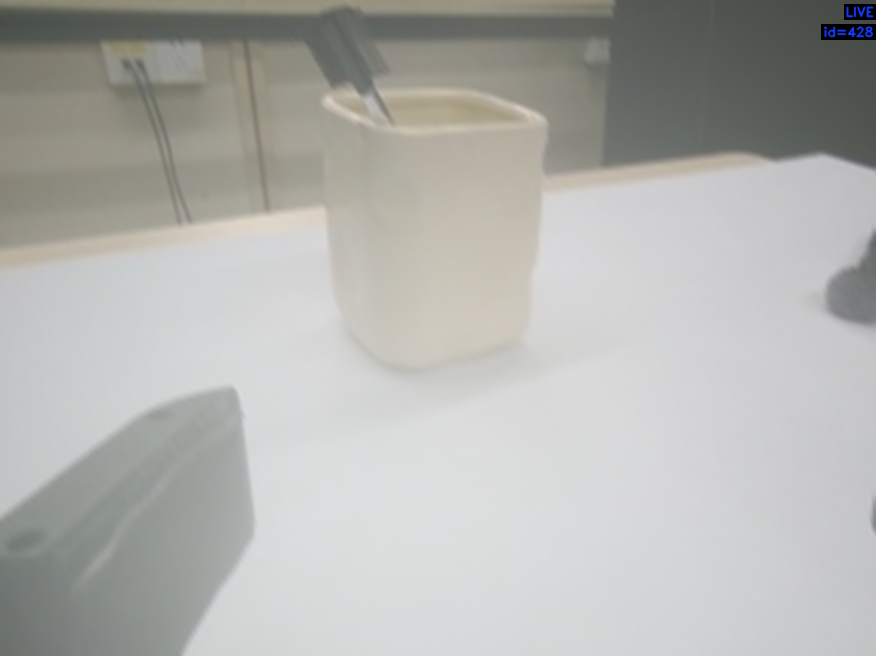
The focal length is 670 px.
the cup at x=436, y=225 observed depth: 27 cm.
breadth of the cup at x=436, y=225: 9 cm.
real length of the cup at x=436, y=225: 13 cm.
